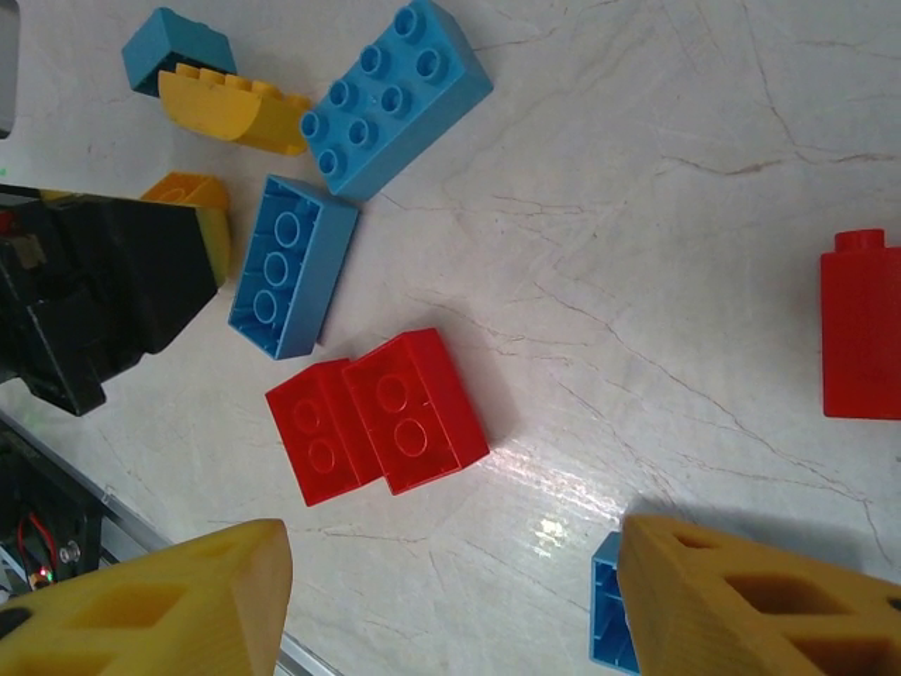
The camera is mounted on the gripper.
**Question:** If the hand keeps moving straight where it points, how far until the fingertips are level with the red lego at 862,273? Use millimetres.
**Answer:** 49 millimetres

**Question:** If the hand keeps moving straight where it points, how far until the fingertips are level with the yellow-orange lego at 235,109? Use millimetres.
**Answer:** 149 millimetres

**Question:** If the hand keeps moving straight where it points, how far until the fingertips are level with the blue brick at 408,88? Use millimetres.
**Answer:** 125 millimetres

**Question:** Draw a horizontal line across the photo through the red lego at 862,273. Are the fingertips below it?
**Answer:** yes

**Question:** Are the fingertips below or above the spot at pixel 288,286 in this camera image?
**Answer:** below

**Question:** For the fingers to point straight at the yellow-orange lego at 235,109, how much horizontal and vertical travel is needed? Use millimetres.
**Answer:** left 78 millimetres, then up 59 millimetres

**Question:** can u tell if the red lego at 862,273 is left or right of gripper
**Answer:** right

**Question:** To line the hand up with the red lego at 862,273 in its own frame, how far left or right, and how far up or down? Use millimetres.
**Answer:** right 92 millimetres, then up 32 millimetres

